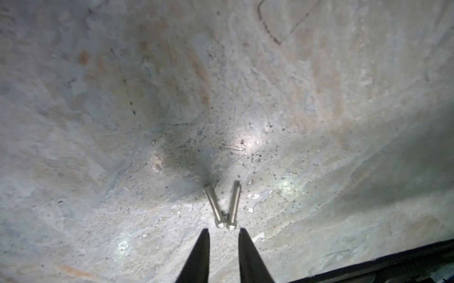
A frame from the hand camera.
The longer screw at [220, 219] — depth? Give it in millimeters. Somewhere near 124 millimetres.
Sideways move to line up with the longer screw at [220, 219], please. Give it in millimeters. 4 millimetres left, approximately.
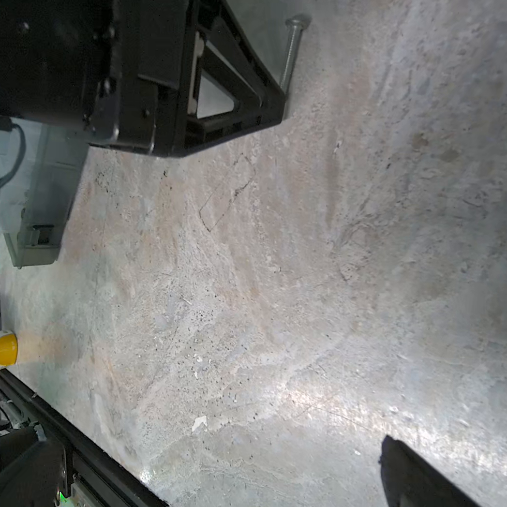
The silver screw at [297, 22] — depth? Give it in millimeters. Somewhere near 177 millimetres.
Sideways move to line up with the silver screw at [297, 22], please. Give it in millimeters. 46 millimetres right, approximately.
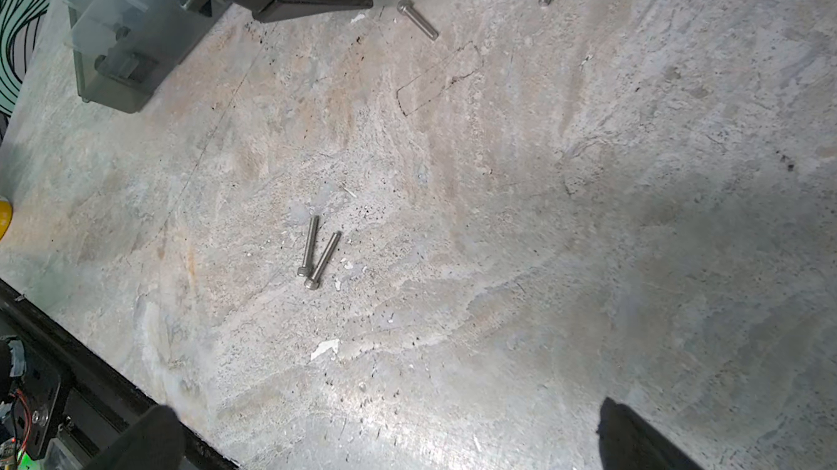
The thin silver screw at [315, 278] — depth? Give it in millimeters. Somewhere near 259 millimetres.
Sideways move to line up with the thin silver screw at [315, 278], please. Give it in millimeters. 39 millimetres left, approximately.
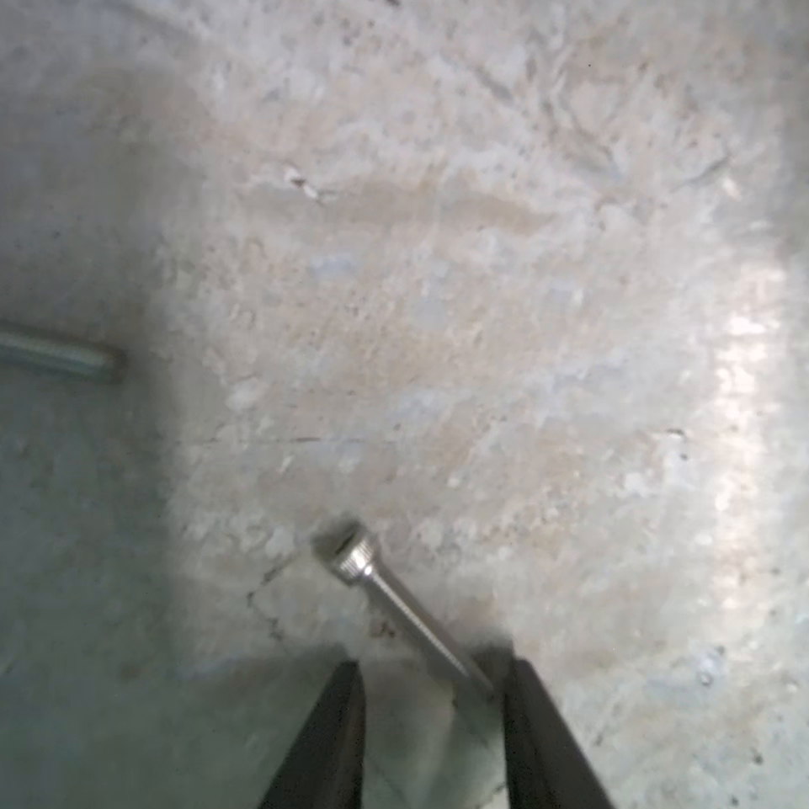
The longer screw at [357, 566] — depth? Give it in millimeters. Somewhere near 93 millimetres.
Sideways move to line up with the longer screw at [357, 566], please. Give it in millimeters. 13 millimetres left, approximately.
